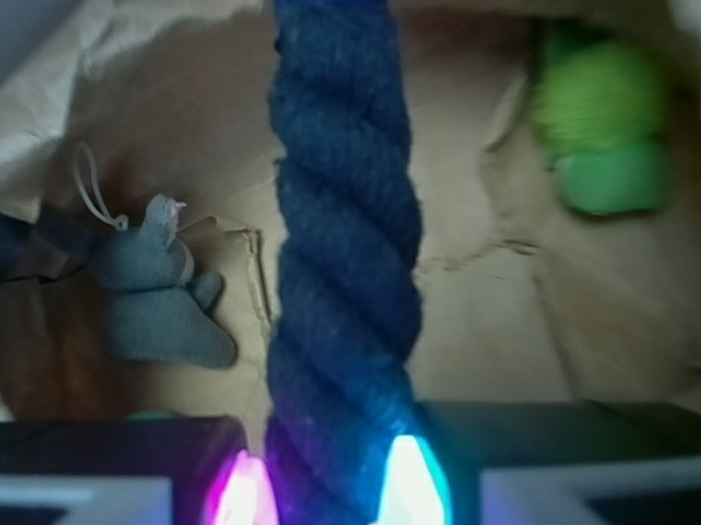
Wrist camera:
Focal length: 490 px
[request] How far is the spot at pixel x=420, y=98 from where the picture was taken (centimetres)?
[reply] 21.4 centimetres
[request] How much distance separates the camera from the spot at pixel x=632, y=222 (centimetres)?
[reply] 20.4 centimetres
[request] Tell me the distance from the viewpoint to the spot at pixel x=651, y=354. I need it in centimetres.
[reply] 19.6 centimetres
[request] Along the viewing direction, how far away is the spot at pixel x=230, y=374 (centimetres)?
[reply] 21.1 centimetres
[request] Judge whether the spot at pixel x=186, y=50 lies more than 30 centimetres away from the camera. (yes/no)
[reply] No
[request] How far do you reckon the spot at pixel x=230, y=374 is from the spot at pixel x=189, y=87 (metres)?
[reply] 0.121 metres
